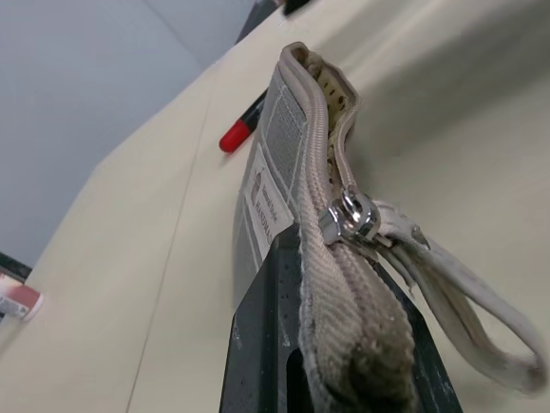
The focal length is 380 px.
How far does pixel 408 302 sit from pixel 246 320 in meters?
0.029

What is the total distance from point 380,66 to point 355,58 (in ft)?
0.144

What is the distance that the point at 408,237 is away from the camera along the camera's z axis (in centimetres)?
7.2

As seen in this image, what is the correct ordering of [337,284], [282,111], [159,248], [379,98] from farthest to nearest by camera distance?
1. [159,248]
2. [379,98]
3. [282,111]
4. [337,284]

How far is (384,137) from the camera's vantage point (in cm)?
21.3

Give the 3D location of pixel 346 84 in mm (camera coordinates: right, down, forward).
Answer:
(28, -48, 148)

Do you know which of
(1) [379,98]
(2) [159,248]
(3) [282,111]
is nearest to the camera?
(3) [282,111]

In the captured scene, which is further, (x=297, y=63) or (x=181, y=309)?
(x=181, y=309)

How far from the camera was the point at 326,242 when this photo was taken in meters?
0.069

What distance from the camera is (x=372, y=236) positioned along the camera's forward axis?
68 millimetres

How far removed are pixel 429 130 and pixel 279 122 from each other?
0.291 ft

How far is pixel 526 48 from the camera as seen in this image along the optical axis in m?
0.181

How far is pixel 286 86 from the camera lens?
14.6cm

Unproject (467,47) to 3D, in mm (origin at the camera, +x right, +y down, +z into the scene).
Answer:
(111, -92, 213)

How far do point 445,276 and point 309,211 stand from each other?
3.2 cm

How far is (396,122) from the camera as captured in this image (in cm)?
21.5

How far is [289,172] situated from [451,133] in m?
0.099

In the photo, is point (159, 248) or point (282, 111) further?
point (159, 248)

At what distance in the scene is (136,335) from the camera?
26.8cm

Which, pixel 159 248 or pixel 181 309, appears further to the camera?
pixel 159 248

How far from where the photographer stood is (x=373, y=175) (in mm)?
199

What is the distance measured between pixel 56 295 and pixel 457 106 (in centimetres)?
46.7

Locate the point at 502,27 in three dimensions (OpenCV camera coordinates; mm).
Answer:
(126, -99, 204)
